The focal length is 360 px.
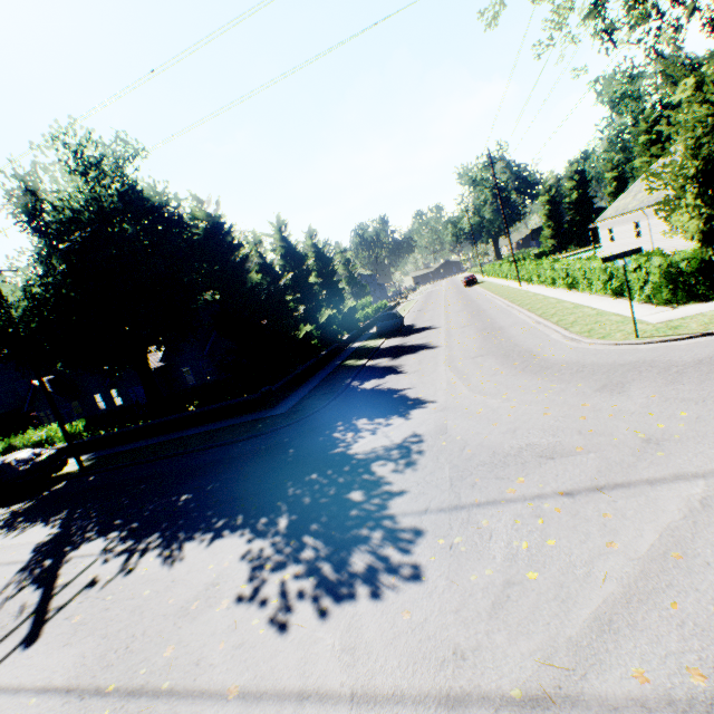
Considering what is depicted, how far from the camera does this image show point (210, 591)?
5.54m

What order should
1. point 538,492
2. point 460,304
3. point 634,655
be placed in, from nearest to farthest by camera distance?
1. point 634,655
2. point 538,492
3. point 460,304

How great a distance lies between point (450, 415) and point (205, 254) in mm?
14115

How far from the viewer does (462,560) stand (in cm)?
462

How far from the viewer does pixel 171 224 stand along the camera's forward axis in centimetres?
1880

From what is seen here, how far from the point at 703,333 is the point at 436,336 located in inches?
504

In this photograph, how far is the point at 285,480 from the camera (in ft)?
28.0

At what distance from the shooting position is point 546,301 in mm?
20406

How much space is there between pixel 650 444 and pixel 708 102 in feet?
26.5

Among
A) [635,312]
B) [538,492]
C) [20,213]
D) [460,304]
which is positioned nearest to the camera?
[538,492]

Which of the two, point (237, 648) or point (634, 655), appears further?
point (237, 648)

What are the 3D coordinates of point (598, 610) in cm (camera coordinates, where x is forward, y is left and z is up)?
(350, -237, -249)

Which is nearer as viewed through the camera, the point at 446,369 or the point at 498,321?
the point at 446,369

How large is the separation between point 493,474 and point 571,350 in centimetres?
694

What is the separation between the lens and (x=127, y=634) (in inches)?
205

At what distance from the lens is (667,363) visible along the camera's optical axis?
8242 millimetres

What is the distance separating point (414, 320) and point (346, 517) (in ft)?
90.8

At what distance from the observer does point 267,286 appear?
21594 mm

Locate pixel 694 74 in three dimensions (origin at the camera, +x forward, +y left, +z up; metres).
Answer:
(8.19, -7.74, 6.49)

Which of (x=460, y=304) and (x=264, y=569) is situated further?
(x=460, y=304)

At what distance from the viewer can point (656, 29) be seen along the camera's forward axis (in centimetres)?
1580

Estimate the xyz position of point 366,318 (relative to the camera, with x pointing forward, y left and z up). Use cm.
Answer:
(3994, -106, 431)

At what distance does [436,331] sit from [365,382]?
8845 millimetres
